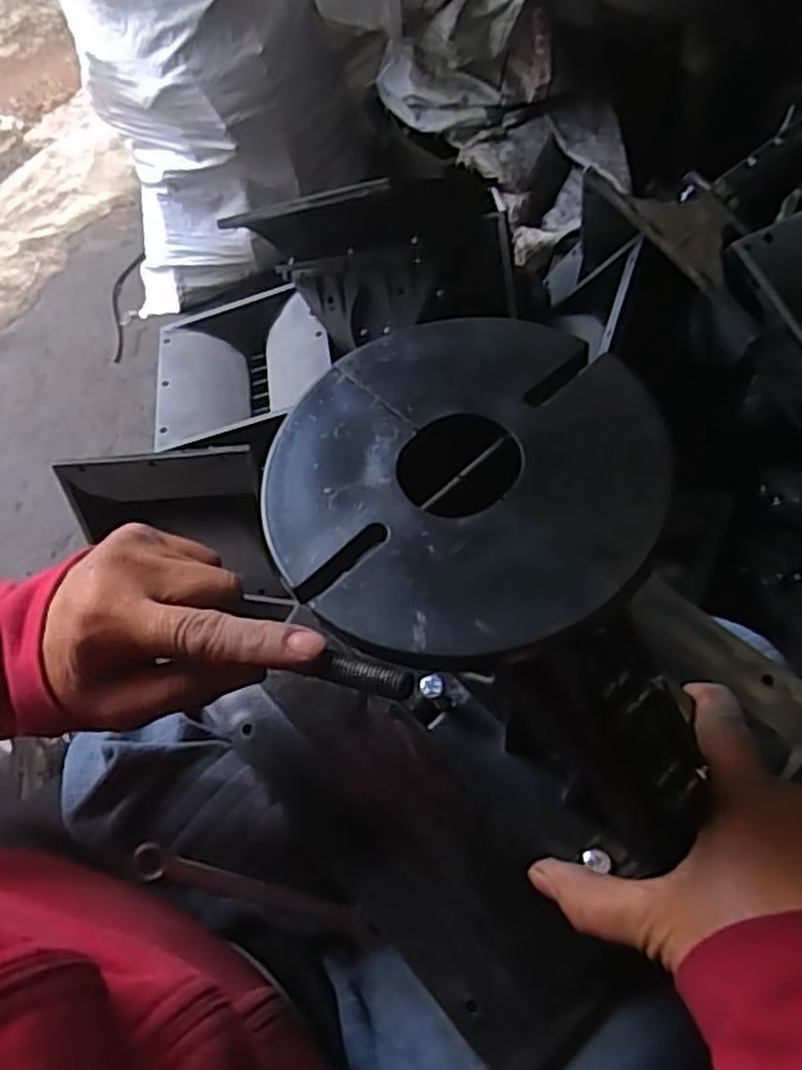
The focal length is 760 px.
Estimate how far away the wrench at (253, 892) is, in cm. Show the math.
Opposite edges: (131, 857), (375, 934)
Actual size across the view ≈ 12.8 cm
Size in pixels = √((375 − 131)² + (934 − 857)²) = 256 px
Depth = focal length × actual size ÷ size in pixels = 760 × 12.8 ÷ 256 = 38.0 cm
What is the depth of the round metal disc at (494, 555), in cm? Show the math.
Opposite edges: (260, 492), (671, 492)
Actual size across the view ≈ 12.0 cm
Size in pixels = 671 − 260 = 411 px
Depth = focal length × actual size ÷ size in pixels = 760 × 12.0 ÷ 411 = 22.2 cm
